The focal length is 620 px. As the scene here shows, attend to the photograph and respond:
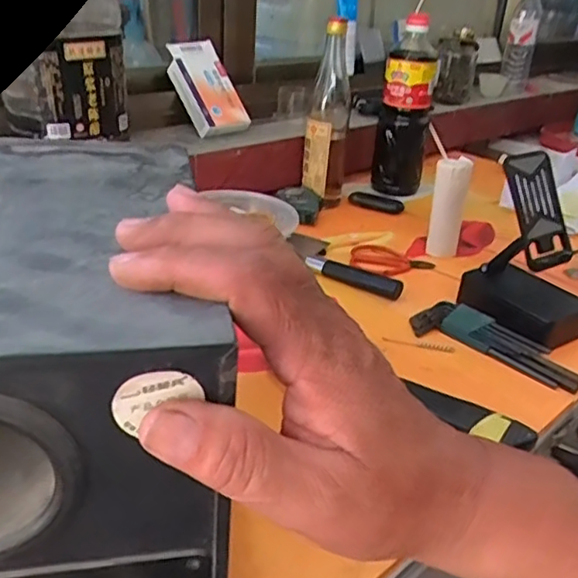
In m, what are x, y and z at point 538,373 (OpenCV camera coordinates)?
(0.236, 0.080, 0.585)

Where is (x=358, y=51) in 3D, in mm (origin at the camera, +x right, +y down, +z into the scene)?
(126, -431, 1123)

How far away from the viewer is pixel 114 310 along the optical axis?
199 millimetres

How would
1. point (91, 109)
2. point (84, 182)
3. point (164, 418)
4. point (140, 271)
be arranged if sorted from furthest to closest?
1. point (91, 109)
2. point (84, 182)
3. point (140, 271)
4. point (164, 418)

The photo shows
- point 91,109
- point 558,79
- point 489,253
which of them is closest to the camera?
point 91,109

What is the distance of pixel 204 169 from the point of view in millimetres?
829

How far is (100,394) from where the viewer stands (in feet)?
0.620

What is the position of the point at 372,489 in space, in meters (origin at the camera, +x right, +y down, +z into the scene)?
(0.026, 0.064, 0.197)

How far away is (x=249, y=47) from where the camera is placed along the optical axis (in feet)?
3.101

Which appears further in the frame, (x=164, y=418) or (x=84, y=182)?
(x=84, y=182)

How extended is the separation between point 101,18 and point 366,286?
410 millimetres

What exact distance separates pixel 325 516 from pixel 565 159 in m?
1.013

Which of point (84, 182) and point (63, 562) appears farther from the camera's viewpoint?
point (84, 182)

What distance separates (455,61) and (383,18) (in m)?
0.179

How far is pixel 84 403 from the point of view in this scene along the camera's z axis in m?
0.189

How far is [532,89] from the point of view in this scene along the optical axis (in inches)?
56.09

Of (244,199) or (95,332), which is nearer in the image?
(95,332)

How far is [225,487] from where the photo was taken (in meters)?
0.186

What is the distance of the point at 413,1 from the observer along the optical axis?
1126mm

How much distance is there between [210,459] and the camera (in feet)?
0.600

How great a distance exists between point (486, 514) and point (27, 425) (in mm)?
158

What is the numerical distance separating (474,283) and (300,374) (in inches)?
19.66

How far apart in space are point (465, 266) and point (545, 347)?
0.197 meters
